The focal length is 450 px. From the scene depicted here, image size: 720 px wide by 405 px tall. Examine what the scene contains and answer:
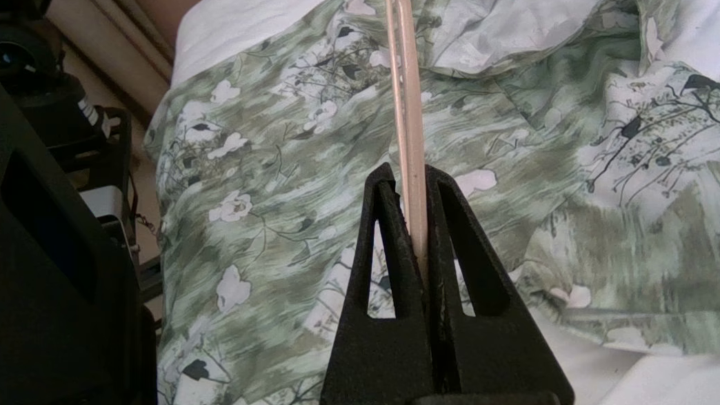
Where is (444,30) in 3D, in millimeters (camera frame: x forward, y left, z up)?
(487, -94, 192)

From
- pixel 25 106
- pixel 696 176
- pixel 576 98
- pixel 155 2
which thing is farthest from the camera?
pixel 155 2

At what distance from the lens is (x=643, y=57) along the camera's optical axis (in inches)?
12.31

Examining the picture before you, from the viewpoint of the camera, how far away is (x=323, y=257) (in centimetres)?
36.3

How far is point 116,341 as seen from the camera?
16.78 inches

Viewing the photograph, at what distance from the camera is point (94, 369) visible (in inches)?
14.93

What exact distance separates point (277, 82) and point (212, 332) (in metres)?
0.330

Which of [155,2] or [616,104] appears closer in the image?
[616,104]

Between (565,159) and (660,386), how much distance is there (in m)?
0.162

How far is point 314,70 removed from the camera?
0.538 meters

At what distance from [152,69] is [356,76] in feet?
4.526

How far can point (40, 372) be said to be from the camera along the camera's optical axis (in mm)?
357

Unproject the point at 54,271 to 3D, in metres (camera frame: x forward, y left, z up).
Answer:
(0.358, 0.241, -0.055)

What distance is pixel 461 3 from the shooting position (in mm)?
491

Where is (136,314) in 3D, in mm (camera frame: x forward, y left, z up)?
(494, 245, -122)

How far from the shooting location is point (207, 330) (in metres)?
0.364

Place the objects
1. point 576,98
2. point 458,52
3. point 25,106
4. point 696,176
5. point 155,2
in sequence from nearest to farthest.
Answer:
point 696,176 < point 576,98 < point 458,52 < point 25,106 < point 155,2

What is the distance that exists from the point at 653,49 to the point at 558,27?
8.1 centimetres

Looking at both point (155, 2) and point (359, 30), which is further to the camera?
point (155, 2)

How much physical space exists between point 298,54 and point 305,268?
1.066 ft

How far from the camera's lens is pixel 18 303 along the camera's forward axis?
31.5 cm

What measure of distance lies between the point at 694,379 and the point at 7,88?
2.526 feet
